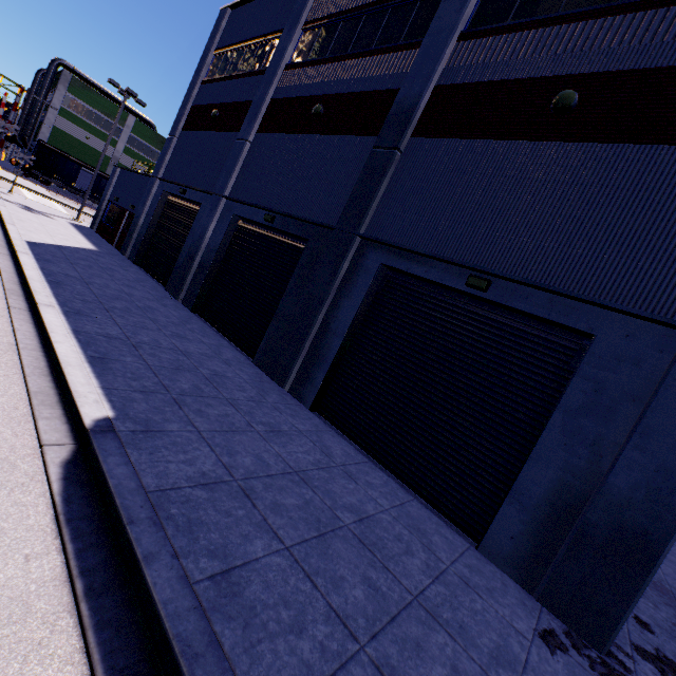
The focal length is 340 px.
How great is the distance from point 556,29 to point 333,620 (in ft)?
38.3

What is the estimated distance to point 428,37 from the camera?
9.43m

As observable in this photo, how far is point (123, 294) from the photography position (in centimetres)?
1162

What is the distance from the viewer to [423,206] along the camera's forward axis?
28.2 ft

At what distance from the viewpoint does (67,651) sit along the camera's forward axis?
8.16 feet

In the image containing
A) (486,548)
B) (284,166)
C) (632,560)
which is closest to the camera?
(632,560)

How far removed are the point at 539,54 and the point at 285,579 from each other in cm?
1110

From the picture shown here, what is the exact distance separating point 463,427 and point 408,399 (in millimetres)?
1385

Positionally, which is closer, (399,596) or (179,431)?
(399,596)

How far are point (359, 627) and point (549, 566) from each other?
4020mm

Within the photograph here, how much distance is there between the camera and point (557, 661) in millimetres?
4363

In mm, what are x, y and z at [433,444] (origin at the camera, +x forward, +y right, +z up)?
(7512, 2124, -2359)

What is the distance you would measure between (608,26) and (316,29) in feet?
35.8

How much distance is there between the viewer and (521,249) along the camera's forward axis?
6969 millimetres

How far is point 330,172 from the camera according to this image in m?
11.0

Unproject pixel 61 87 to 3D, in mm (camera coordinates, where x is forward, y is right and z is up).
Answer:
(44719, -36544, 33190)

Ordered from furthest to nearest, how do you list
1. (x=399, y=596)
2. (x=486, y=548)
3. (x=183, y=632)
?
(x=486, y=548) → (x=399, y=596) → (x=183, y=632)

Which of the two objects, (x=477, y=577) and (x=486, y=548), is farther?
(x=486, y=548)

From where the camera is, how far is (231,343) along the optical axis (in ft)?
41.1

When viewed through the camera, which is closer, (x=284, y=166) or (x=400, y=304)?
(x=400, y=304)

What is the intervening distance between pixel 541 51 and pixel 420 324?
6.69 meters

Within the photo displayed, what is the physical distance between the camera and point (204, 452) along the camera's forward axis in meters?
5.12

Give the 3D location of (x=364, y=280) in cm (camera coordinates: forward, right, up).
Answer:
(920, 73, 157)
